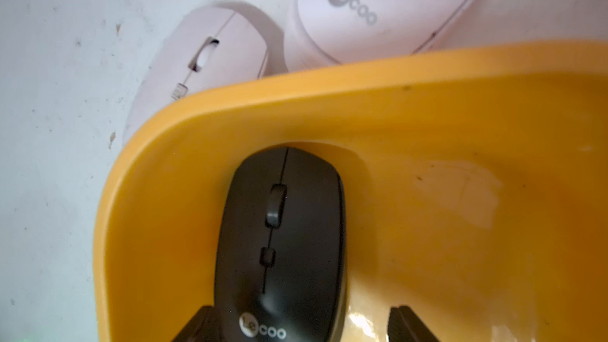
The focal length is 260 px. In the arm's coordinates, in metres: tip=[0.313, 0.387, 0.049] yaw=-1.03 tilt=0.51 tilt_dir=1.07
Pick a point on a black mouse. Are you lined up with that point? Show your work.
Black mouse: at (279, 256)
Spot straight below the gripper: (316, 310)
Gap right in the image ~ -0.017 m
Gap up in the image ~ 0.018 m
Image right, in the arm's axes = (cos(yaw), sin(yaw)) = (cos(-1.03), sin(-1.03)) = (0.515, -0.857)
Image up, in the arm's axes = (-sin(yaw), cos(yaw)) = (0.857, 0.515)
Move = gap right * image right + gap up * image up = -0.017 * (0.515, -0.857) + 0.018 * (0.857, 0.515) = (0.007, 0.024) m
New position = tip + move = (0.313, 0.387) + (0.007, 0.024) = (0.320, 0.411) m
Distance to move = sqrt(0.007**2 + 0.024**2) = 0.025 m
Lined up (within 0.02 m)? 0.025 >= 0.02, so no
